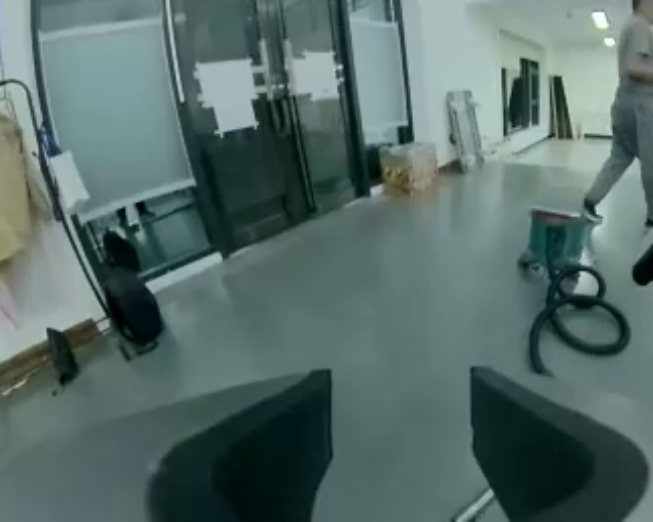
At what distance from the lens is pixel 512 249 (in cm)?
173.9

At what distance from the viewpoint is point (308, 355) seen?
1392mm

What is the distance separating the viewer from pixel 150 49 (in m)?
1.795

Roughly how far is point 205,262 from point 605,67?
372.48 inches

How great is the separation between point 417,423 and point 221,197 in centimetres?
215.5

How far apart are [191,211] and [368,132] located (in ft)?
6.793

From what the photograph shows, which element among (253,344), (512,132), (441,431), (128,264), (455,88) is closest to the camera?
(441,431)

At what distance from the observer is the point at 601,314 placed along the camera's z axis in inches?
40.80

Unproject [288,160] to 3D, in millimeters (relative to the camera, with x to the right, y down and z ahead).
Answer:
(-367, -894, 2708)

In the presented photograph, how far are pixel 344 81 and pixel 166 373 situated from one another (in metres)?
2.854

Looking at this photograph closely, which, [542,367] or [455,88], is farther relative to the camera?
[455,88]

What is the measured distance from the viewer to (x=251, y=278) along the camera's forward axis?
2190mm

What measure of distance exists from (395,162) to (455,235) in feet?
4.444

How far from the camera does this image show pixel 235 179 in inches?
97.56

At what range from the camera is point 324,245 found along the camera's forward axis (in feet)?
8.020

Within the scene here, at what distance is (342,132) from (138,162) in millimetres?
1877

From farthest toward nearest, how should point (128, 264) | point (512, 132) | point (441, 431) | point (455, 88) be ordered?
1. point (512, 132)
2. point (455, 88)
3. point (128, 264)
4. point (441, 431)

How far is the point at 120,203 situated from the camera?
80.44 inches

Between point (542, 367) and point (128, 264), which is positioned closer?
point (542, 367)

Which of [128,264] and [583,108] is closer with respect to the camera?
[128,264]

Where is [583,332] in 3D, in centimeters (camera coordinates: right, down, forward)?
(106.4, 34.5, 100.1)

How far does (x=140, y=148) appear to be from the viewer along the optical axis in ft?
6.585

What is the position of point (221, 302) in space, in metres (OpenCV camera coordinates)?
(-0.671, 0.267, 1.983)
